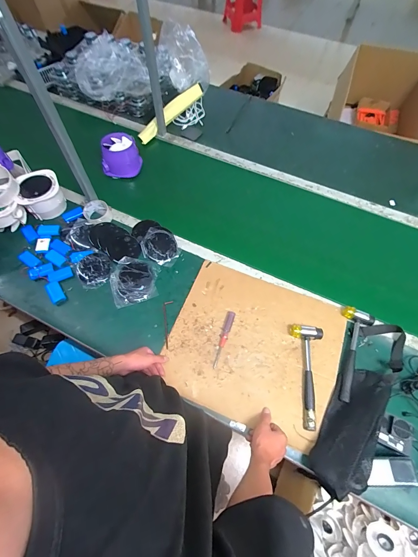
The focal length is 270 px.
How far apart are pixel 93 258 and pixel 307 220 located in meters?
0.837

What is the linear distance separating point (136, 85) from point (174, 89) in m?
0.177

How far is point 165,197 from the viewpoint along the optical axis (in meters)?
1.334

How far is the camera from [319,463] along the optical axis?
22.72 inches

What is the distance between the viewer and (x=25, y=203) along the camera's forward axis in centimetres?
85.4

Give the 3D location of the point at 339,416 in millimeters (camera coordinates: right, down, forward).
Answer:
(315, 332, 640)

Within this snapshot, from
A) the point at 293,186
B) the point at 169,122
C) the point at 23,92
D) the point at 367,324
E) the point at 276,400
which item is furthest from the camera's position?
the point at 23,92

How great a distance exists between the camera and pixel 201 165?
3.805 feet

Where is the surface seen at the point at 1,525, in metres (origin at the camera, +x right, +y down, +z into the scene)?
(-0.115, 0.136, 0.147)

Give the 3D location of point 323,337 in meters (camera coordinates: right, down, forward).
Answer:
(0.322, 0.166, 0.747)

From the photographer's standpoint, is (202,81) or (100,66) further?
(202,81)

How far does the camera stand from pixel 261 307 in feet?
2.589

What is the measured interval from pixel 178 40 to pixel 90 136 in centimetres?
56.8

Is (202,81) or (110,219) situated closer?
(110,219)

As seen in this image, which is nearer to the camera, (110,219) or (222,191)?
(110,219)

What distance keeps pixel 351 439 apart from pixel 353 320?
313mm

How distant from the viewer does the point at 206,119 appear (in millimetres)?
1184

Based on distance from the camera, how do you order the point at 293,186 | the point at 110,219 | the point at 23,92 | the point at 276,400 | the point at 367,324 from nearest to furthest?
1. the point at 276,400
2. the point at 367,324
3. the point at 110,219
4. the point at 293,186
5. the point at 23,92

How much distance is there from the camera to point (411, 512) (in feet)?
1.895

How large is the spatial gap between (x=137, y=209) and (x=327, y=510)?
4.785 ft

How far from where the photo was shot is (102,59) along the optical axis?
1.065 metres

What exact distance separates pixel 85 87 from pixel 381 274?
1.366 meters

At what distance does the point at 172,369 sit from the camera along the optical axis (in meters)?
0.709
